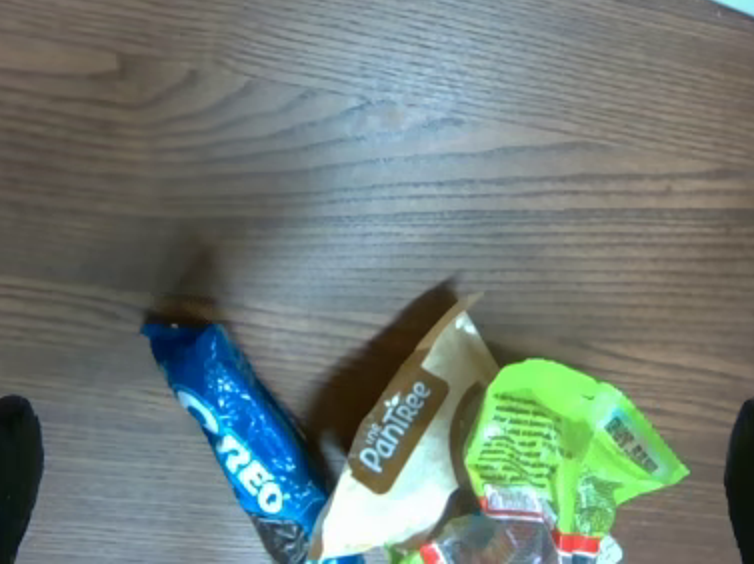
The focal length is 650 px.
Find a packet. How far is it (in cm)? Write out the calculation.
Position in the image: (255, 437)
Endpoints: (214, 449), (281, 409)
Size in pixels = sqrt((281 - 214)**2 + (449 - 409)**2) = 78 px
Actual size ~ 3.8 cm
Depth = focal length * actual size / size in pixels = 650 * 3.8 / 78 = 31.7 cm
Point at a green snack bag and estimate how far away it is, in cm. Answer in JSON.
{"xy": [565, 447], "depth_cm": 31.0}
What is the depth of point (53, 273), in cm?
34.3
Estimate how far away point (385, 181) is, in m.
0.367
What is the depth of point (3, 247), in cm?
33.8
